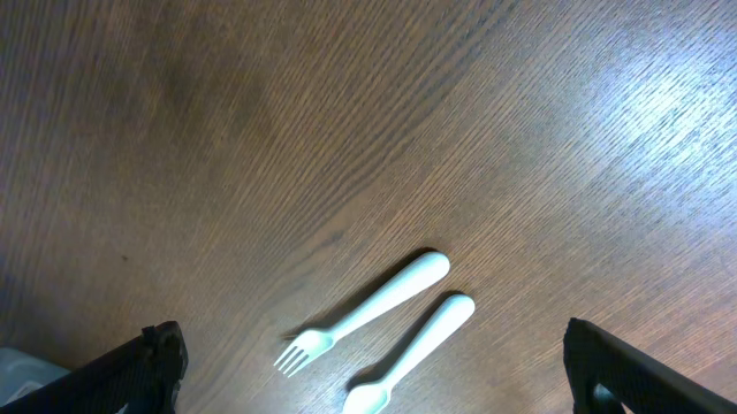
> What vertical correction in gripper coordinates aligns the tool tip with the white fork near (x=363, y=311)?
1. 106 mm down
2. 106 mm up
1
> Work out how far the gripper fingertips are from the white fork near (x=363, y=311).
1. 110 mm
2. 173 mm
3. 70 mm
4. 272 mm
2
